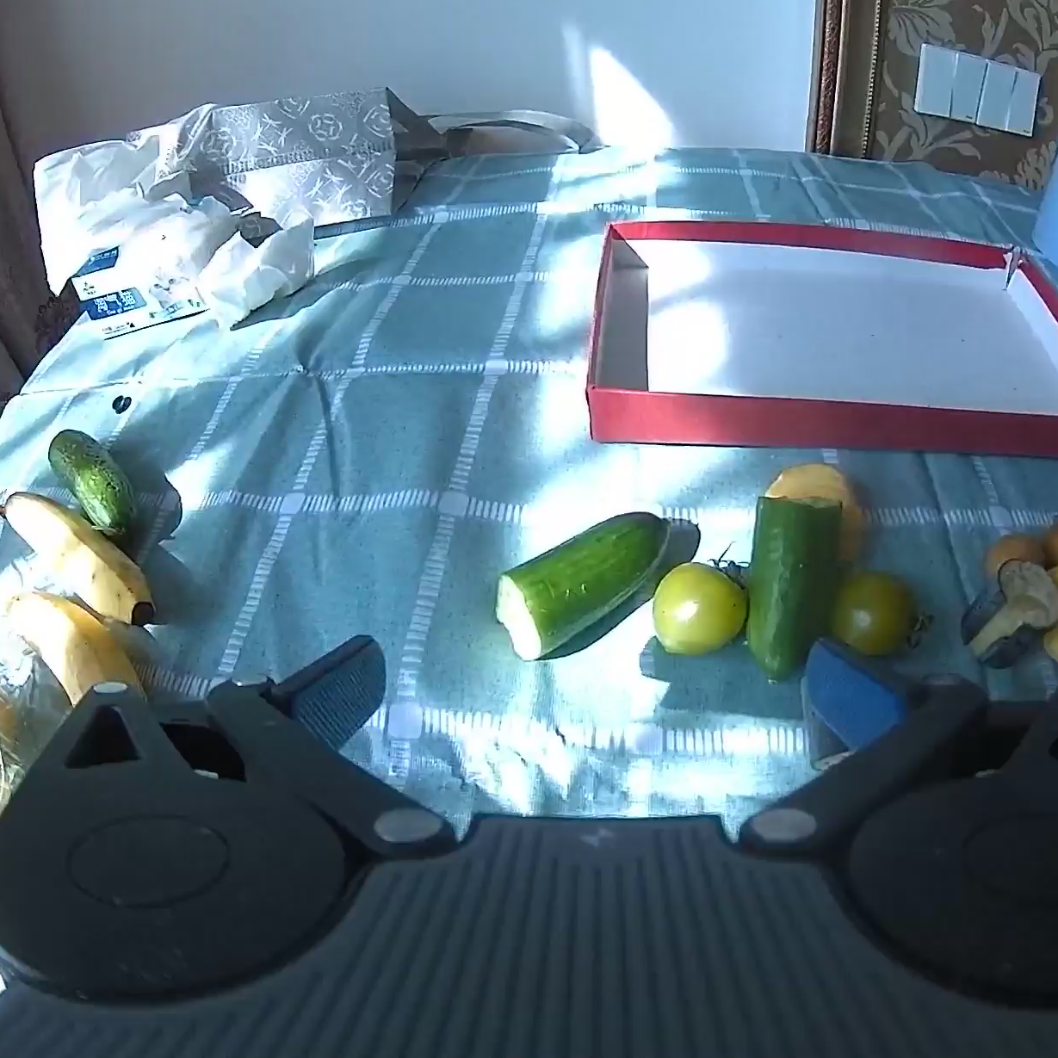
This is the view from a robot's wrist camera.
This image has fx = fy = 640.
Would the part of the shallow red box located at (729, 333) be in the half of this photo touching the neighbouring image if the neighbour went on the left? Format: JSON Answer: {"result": "no"}
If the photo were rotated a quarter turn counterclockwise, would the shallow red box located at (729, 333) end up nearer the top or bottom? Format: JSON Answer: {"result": "top"}
